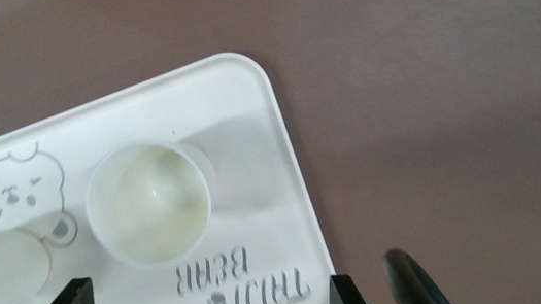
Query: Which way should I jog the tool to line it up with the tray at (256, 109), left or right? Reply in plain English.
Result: Right, that's it.
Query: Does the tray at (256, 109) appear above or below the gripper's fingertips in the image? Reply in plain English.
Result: In the image, the tray at (256, 109) is above the gripper's fingertips.
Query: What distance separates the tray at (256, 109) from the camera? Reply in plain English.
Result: Roughly 30.6 cm.
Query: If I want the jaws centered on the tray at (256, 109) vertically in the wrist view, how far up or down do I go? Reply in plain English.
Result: I'd say 6.3 cm up.
